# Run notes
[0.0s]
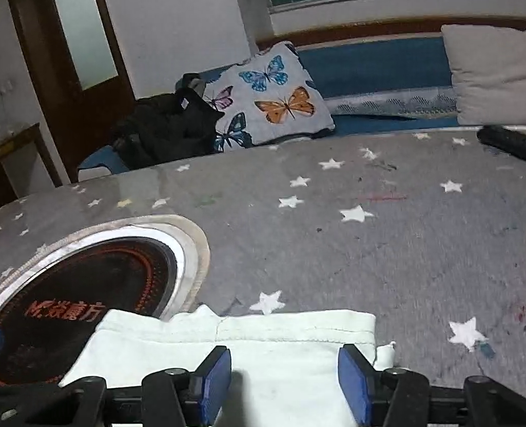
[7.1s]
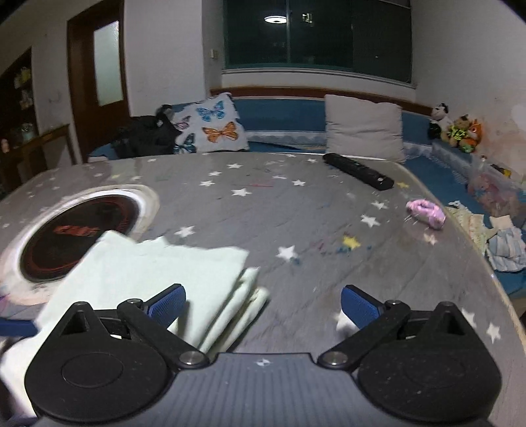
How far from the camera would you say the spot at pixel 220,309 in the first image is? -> The spot at pixel 220,309 in the first image sits about 25.3 cm away.
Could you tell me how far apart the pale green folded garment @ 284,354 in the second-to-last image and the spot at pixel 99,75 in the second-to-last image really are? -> Straight line: 282.2 cm.
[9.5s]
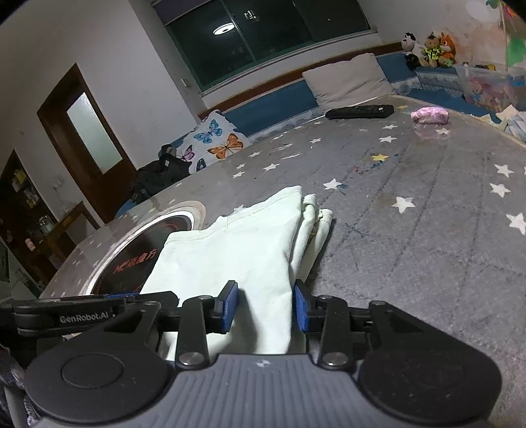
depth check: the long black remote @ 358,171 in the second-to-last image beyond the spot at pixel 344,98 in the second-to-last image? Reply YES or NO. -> NO
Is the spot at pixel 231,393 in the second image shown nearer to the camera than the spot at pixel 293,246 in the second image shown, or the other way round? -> The spot at pixel 231,393 in the second image shown is closer to the camera.
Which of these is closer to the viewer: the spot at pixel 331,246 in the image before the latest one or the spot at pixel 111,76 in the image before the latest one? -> the spot at pixel 331,246 in the image before the latest one
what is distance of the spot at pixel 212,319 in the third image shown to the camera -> Estimated at 9.2 cm.
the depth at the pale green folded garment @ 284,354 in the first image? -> I'd say 15.5 cm.
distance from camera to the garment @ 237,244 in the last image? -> That's 18.2 cm.
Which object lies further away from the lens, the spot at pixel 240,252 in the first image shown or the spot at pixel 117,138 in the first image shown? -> That would be the spot at pixel 117,138 in the first image shown.
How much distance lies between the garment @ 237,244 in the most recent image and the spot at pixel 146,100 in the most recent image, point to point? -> Approximately 219.9 cm.
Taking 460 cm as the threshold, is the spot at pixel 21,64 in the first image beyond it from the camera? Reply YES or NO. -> NO
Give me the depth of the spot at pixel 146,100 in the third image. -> I'd estimate 176.9 cm.
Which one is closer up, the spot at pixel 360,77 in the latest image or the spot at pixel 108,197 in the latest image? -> The spot at pixel 360,77 in the latest image is nearer the lens.
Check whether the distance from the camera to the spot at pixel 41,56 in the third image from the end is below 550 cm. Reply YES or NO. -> YES
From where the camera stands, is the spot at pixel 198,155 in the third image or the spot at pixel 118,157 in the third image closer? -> It's the spot at pixel 198,155 in the third image.
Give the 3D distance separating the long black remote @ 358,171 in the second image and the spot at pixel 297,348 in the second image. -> Around 30.5 cm, point to point.
